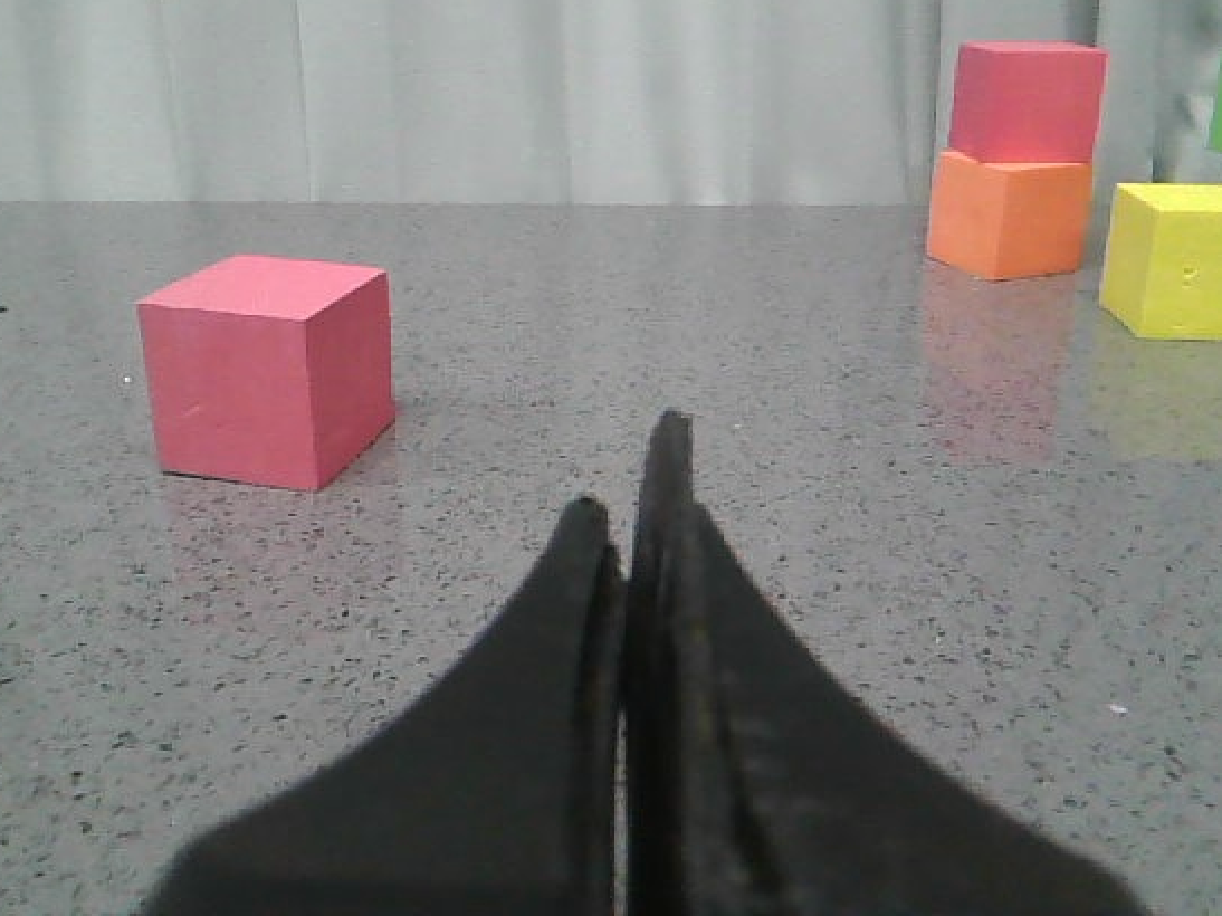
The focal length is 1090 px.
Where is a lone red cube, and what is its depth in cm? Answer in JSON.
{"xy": [269, 369], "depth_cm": 35.3}
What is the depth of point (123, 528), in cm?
34.2
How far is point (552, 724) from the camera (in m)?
0.073
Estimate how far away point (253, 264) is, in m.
0.399
